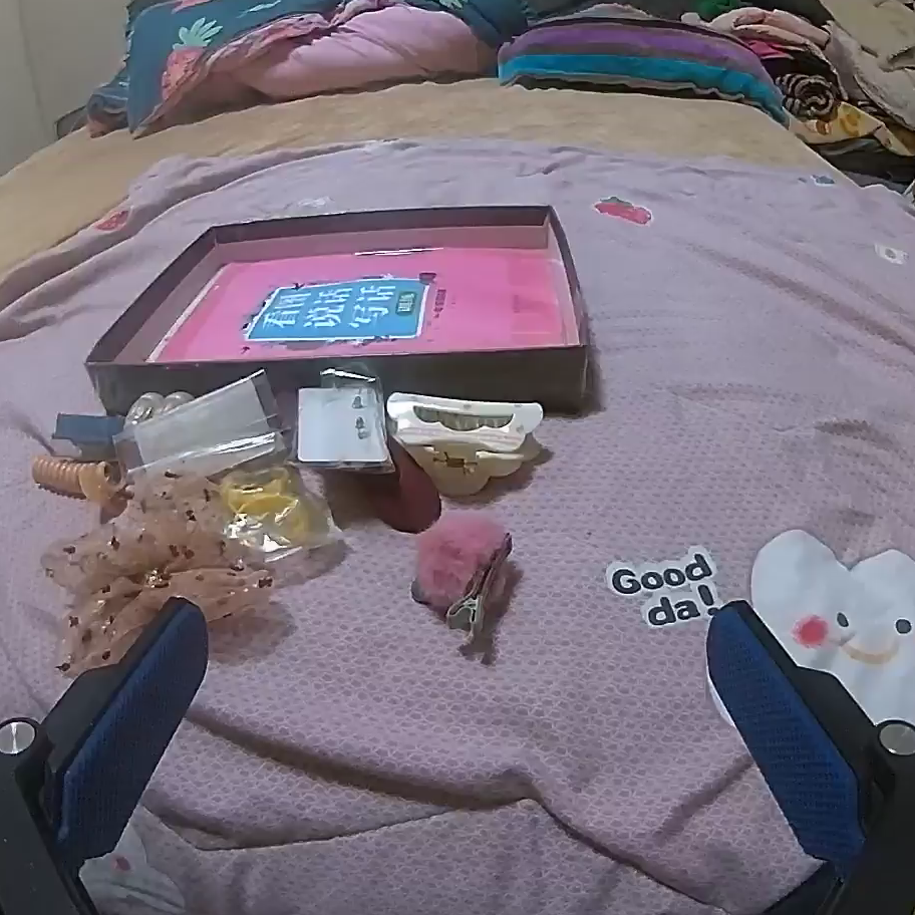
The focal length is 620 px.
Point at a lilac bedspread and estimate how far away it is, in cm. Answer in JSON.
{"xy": [845, 422], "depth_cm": 30.0}
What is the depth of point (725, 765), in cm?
18.8
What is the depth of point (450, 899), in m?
0.18
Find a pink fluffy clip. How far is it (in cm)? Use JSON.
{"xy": [466, 549], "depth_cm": 23.6}
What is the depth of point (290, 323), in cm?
41.9
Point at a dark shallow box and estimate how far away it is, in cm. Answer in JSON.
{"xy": [489, 282], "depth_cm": 45.4}
